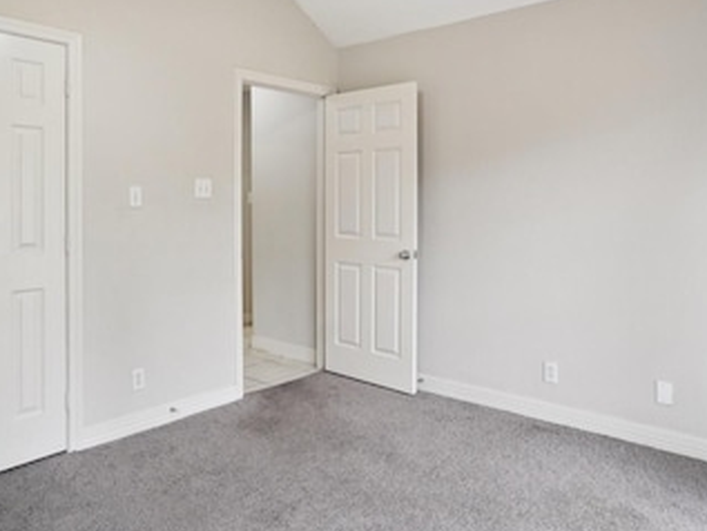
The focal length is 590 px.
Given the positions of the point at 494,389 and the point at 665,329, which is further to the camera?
the point at 494,389

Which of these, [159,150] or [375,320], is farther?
[375,320]

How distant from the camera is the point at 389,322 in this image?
4055 mm

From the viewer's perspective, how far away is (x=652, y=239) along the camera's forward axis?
3.10 metres

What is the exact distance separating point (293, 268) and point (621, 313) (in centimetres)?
244

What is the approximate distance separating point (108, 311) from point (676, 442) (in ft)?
9.85

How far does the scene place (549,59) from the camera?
334 cm

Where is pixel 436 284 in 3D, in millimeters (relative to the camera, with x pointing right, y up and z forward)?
(548, -107, 3982)

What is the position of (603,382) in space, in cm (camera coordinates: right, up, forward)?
(136, -62, 334)

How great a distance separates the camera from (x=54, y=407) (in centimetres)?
301

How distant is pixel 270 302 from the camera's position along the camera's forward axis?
194 inches

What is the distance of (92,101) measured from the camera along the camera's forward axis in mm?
2977

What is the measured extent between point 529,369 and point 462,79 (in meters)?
1.85

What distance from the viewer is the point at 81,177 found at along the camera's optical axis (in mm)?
2966

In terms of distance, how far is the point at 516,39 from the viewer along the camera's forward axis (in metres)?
3.46

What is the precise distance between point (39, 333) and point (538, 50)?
3109mm

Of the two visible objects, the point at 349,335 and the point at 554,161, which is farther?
the point at 349,335

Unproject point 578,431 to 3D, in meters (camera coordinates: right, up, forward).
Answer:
(1.24, -0.89, 3.40)

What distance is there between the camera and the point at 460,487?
2784mm

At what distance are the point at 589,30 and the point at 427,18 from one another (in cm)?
107

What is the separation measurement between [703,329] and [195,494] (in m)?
2.53
